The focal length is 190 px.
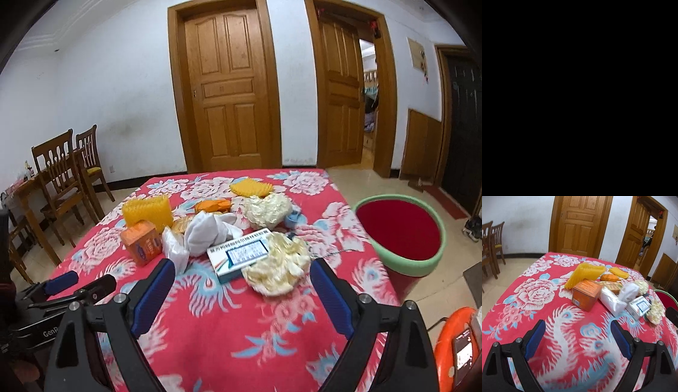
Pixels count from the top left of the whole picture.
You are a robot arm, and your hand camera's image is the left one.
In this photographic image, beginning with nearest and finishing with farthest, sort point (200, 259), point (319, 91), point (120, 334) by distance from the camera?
1. point (120, 334)
2. point (200, 259)
3. point (319, 91)

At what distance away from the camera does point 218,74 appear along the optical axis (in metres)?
1.495

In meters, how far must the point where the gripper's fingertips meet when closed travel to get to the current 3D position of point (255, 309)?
0.080

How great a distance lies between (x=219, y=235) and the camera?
9.05 inches

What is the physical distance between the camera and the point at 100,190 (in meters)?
2.112

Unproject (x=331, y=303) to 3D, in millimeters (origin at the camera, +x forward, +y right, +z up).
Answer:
(79, 47, -49)

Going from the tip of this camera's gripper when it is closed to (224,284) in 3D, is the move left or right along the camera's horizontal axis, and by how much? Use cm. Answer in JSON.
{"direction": "left", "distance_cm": 2.1}

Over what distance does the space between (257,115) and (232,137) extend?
1.175 feet

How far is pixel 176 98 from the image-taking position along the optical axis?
1.465m

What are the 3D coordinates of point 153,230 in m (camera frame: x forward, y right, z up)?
(0.237, -0.124, -0.029)

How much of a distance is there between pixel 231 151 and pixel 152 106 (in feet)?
3.266

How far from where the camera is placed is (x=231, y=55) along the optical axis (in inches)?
53.70

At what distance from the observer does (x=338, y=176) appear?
69.42 inches

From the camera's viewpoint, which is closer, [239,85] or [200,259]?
[200,259]

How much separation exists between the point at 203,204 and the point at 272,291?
0.194 m

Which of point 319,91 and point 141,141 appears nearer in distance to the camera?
point 319,91

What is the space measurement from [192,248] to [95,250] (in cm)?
21.9

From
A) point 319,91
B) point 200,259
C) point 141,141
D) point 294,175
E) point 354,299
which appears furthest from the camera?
point 141,141

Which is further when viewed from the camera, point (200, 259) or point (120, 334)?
point (200, 259)

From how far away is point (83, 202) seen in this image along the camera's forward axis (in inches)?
46.21

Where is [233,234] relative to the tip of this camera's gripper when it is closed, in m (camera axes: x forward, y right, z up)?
(0.123, -0.011, 0.002)

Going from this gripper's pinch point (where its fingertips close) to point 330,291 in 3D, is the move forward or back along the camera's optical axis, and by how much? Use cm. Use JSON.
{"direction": "back", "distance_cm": 4.8}

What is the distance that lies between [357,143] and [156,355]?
2.607 metres

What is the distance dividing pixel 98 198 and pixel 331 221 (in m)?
2.702

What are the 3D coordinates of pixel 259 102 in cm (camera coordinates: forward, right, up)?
(161.5, 18.7, 106.6)

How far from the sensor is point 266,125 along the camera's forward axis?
1730 mm

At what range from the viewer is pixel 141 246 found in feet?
0.734
